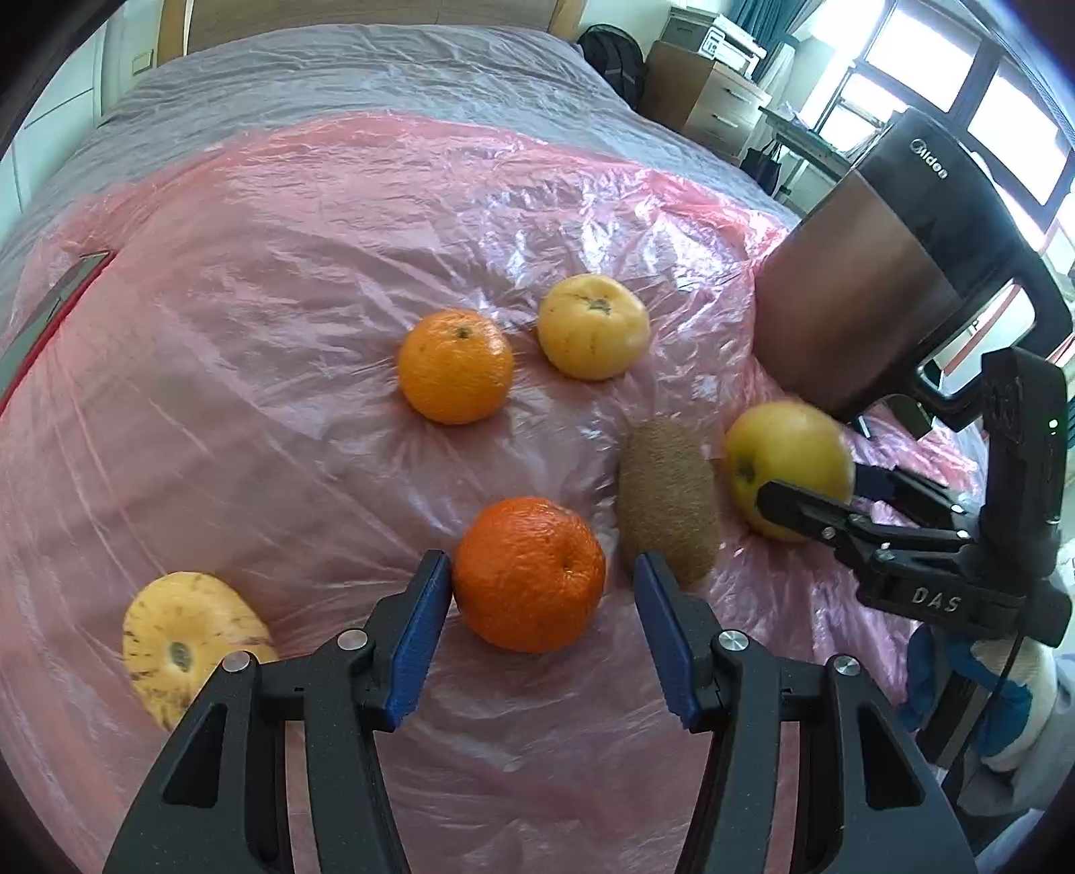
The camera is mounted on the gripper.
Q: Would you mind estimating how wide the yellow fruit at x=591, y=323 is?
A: around 5.0 centimeters
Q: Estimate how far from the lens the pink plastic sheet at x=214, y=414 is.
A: around 11.7 centimeters
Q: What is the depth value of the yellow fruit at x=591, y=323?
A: around 16.8 centimeters
